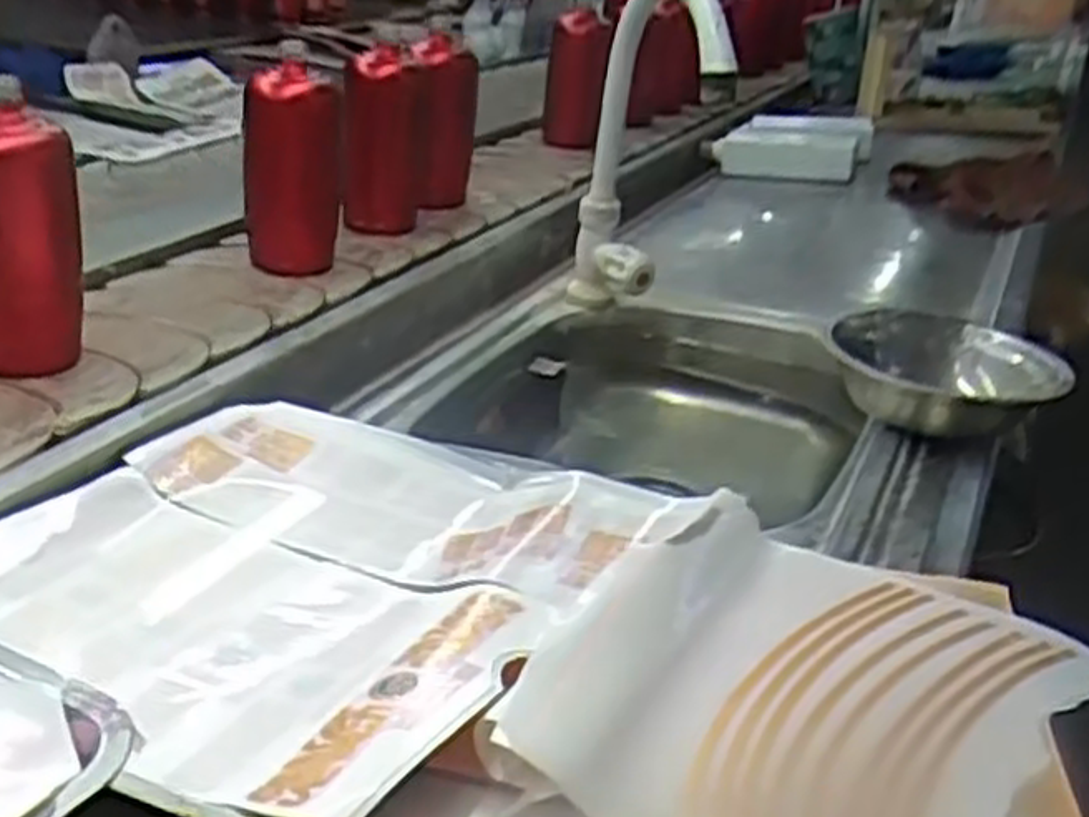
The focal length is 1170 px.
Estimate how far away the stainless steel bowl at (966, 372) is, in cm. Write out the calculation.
Edge pixels: (826, 333), (1070, 394)
True size ≈ 18.3 cm
Apparent size = √((1070 - 826)² + (394 - 333)²) = 252 px
Distance from the camera = focal length · true size / apparent size = 1170 · 18.3 / 252 = 85.0 cm
